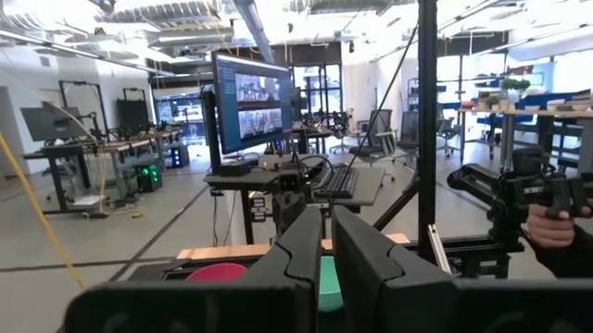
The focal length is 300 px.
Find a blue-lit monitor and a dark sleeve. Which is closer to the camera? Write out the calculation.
Blue-lit monitor: at (252, 82), depth ~ 147.2 cm
Dark sleeve: at (567, 262), depth ~ 61.4 cm
Depths: 61.4 < 147.2
Answer: dark sleeve
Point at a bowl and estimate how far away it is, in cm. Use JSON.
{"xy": [330, 304], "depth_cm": 61.3}
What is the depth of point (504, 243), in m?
0.86
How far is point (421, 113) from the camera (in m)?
0.77
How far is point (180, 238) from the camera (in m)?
3.12
